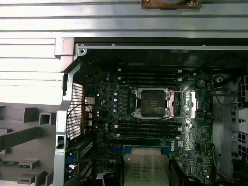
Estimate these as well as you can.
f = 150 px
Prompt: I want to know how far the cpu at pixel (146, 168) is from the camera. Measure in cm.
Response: 13.5

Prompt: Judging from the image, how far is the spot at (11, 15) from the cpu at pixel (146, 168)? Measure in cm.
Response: 54.9

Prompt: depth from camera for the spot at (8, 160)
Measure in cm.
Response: 40.7

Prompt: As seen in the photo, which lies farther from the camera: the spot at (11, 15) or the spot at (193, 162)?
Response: spot at (11, 15)

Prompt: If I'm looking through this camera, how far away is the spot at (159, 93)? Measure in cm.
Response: 37.2

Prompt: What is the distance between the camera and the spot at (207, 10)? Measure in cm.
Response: 39.9

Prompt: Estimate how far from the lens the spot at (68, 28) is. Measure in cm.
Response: 42.4

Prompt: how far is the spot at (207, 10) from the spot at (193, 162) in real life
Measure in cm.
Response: 38.8

